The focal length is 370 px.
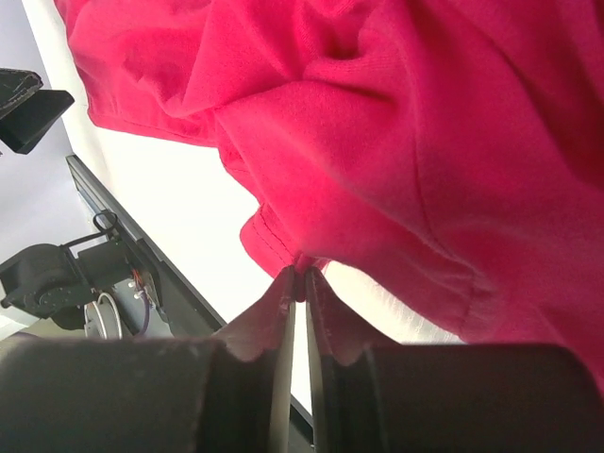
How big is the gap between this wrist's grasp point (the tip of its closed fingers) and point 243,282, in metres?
0.14

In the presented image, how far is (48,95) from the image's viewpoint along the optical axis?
354 mm

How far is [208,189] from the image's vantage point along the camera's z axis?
27.0 centimetres

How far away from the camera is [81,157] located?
59.9cm

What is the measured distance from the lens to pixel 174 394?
1.21 inches

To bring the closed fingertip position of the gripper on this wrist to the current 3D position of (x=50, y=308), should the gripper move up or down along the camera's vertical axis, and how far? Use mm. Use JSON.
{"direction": "down", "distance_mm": 80}

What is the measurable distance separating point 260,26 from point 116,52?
0.755ft

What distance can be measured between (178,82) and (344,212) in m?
0.16

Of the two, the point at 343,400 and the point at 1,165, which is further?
the point at 1,165

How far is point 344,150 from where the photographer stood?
103 millimetres

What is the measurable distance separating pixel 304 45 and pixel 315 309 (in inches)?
3.39

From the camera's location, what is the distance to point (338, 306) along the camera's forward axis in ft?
0.33

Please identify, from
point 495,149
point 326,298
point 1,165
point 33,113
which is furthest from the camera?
point 1,165

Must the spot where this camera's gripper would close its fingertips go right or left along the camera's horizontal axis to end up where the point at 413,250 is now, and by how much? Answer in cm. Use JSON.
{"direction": "right", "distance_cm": 3.4}

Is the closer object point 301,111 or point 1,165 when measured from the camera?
point 301,111

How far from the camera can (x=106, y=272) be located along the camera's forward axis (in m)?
0.51

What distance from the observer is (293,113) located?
0.12 metres

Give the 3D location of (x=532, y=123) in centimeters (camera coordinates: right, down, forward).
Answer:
(4.7, -2.2, 7.4)

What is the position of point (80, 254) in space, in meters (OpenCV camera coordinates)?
(-0.311, 0.032, 0.510)

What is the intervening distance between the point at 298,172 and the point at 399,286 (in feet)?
0.17

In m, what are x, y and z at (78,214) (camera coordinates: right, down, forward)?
(-0.478, -0.036, 0.778)

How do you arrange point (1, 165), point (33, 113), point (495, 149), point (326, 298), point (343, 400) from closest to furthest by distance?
1. point (343, 400)
2. point (495, 149)
3. point (326, 298)
4. point (33, 113)
5. point (1, 165)

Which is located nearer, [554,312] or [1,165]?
[554,312]

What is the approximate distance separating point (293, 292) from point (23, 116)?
36.7 centimetres

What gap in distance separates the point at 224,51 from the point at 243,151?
0.124 ft

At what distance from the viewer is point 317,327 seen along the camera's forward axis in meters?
0.09

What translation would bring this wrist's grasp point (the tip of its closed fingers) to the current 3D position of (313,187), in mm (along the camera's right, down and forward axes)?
(5, -33, -21)
